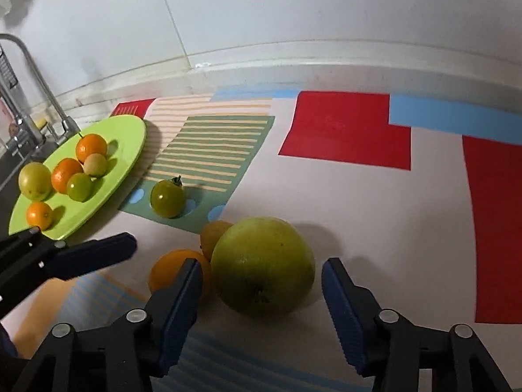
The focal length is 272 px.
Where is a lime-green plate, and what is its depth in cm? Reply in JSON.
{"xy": [125, 138], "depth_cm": 28.2}
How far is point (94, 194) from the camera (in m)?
0.235
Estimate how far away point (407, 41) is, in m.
0.191
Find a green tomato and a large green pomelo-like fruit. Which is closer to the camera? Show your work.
Green tomato: pixel (167, 199), depth ≈ 18.3 cm
Large green pomelo-like fruit: pixel (262, 270), depth ≈ 10.6 cm
Comparison: 10.6 < 18.3
Closer: large green pomelo-like fruit
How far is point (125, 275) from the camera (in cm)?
16.7
